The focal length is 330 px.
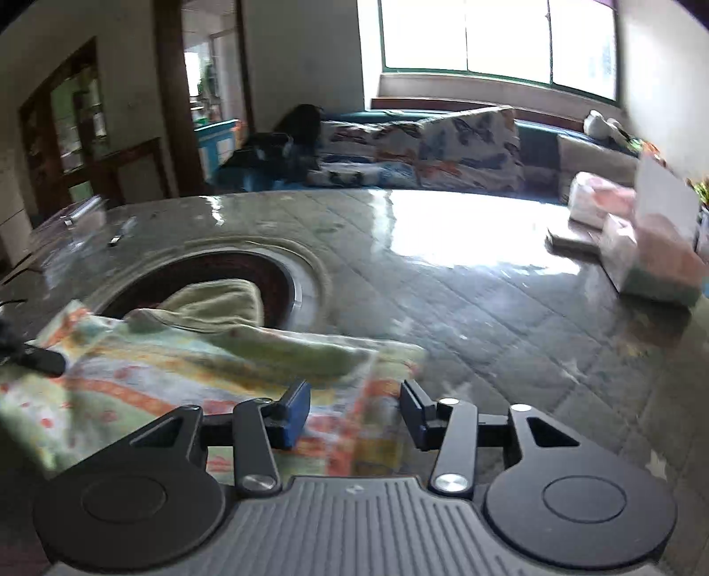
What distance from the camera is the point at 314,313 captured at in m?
0.246

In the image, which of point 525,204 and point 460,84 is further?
point 460,84

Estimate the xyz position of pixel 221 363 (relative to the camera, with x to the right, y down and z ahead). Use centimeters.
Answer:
(-7.6, 3.2, 17.7)

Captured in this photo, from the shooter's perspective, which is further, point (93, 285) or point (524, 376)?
point (93, 285)

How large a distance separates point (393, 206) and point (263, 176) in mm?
1185

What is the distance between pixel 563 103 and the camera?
1759 millimetres

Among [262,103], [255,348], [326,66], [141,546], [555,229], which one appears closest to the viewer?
[141,546]

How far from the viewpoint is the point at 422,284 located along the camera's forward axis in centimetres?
26.7

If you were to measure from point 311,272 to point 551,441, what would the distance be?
248 millimetres

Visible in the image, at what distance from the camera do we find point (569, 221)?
349 mm

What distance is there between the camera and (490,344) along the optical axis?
20.4cm

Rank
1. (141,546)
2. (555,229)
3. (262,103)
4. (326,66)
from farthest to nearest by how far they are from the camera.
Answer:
(262,103), (326,66), (555,229), (141,546)

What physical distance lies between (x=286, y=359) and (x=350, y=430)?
0.048m

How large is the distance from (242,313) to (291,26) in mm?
2270

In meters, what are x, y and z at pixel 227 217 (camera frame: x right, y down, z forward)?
(-0.188, -0.133, 0.454)

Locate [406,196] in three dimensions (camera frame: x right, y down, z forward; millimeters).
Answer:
(74, -158, 448)

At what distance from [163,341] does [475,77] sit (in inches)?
103.95

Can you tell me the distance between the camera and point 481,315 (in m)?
0.228

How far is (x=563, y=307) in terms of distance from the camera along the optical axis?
0.225 metres

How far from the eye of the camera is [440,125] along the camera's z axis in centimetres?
131.7

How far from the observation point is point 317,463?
12.2cm

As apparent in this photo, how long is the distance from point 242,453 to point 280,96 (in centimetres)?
237.3

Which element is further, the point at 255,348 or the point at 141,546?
the point at 255,348
